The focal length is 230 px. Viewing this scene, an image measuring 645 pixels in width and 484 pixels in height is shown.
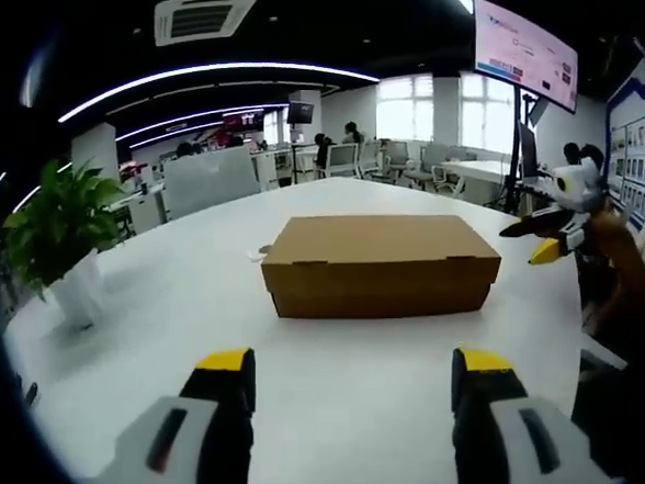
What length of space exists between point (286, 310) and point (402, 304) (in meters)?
0.152

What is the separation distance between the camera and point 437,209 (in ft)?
2.228

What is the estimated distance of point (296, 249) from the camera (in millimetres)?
293

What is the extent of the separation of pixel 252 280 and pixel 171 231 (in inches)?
20.99

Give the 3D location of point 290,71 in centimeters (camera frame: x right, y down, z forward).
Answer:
(-86.2, -391.7, 427.0)

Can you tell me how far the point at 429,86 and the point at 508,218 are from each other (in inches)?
207.50

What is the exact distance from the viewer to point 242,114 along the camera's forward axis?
3.015m

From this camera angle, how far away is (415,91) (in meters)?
4.377

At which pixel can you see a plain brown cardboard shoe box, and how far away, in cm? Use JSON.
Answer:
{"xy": [378, 266], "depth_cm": 25.1}

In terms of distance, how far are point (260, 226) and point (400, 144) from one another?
14.532ft

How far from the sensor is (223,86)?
4097 millimetres

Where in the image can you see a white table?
(147,315)

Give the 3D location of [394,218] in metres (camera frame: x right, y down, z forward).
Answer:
(0.116, -0.038, 0.363)

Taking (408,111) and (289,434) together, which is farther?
(408,111)

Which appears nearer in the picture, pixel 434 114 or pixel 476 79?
pixel 476 79

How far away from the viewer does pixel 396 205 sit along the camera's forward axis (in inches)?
28.16

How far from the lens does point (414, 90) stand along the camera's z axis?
4382 mm

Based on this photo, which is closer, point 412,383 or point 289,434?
point 289,434

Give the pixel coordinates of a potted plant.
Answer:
(58, 237)

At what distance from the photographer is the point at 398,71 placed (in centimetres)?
432.2
